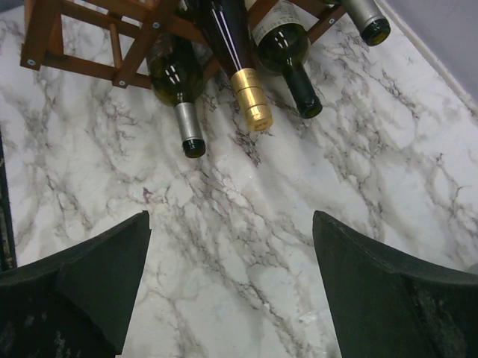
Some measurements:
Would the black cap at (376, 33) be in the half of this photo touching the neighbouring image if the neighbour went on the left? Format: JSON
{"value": "no"}
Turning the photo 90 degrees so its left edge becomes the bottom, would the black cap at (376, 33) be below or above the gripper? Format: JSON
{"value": "above"}
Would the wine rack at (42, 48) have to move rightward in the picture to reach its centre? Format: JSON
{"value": "yes"}
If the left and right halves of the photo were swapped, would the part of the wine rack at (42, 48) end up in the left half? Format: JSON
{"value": "no"}
